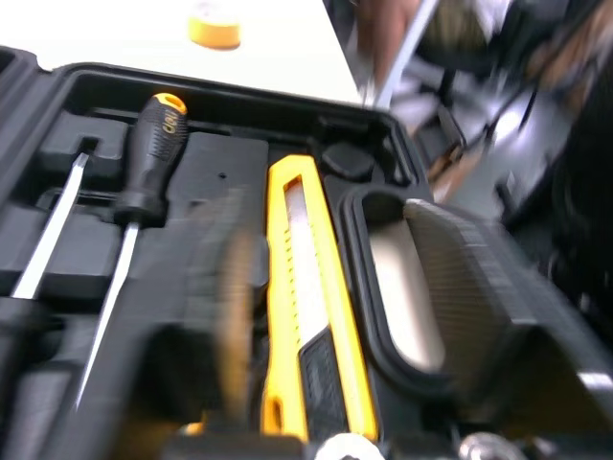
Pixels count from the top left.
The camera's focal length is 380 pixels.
Checking: how far is the spot at pixel (335,236) from my camera right now?
[1] 3 inches
[2] 7 inches
Answer:
[2]
Checking: how far is the spot at pixel (303,289) from my camera right now?
[1] 6 inches
[2] 8 inches
[3] 12 inches
Answer:
[1]
Checking: how far is the spot at pixel (248,160) from my camera right now?
[1] 7 inches
[2] 11 inches
Answer:
[1]
